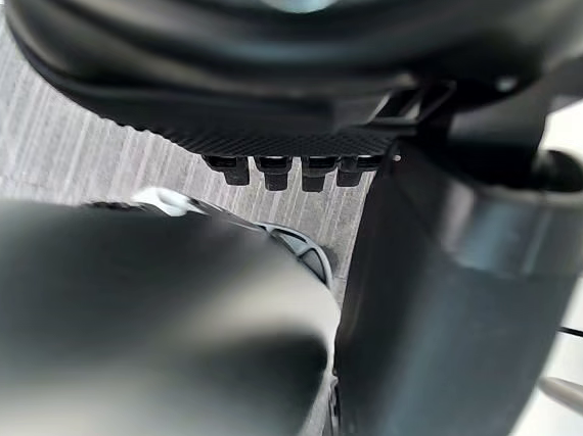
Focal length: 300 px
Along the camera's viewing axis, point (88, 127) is 69 cm out.
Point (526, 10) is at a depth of 4 cm.
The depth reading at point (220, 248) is 8 cm.
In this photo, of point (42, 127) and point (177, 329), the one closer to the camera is point (177, 329).
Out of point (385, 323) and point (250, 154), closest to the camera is point (385, 323).
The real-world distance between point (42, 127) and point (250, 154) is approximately 84 cm.
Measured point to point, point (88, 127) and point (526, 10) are 82 cm apart.
